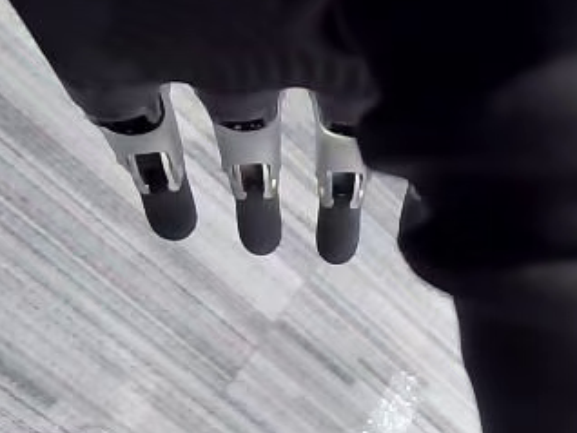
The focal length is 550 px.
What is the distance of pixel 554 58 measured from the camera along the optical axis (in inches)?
2.08

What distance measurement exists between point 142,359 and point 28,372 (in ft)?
0.368

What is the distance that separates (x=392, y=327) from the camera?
0.746m

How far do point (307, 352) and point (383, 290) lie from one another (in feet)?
0.487

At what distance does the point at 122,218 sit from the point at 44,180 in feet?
0.291

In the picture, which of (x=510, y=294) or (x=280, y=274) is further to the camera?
(x=280, y=274)

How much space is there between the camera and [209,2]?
0.079m

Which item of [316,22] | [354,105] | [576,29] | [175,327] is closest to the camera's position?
[576,29]

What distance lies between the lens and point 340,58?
0.269 ft

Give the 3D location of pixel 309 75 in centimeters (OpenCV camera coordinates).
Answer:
(0.4, -2.2, 9.1)

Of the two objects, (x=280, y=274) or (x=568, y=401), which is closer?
(x=568, y=401)

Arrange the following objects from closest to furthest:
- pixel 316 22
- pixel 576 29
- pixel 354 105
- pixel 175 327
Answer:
pixel 576 29
pixel 316 22
pixel 354 105
pixel 175 327

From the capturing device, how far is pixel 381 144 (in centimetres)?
6.9

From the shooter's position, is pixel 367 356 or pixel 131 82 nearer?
pixel 131 82

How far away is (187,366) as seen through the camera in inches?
24.55

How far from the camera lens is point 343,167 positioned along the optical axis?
165 mm

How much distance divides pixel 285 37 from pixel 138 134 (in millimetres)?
68

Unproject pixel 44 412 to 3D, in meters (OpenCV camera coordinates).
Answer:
(-0.249, 0.202, 0.559)

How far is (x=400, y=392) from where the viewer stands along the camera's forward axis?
721mm

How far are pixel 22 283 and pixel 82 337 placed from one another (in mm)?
82

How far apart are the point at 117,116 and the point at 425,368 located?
0.704 meters

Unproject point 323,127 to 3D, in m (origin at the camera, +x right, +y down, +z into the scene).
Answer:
(0.010, -0.023, 0.155)

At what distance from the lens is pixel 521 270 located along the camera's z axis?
5.9 cm
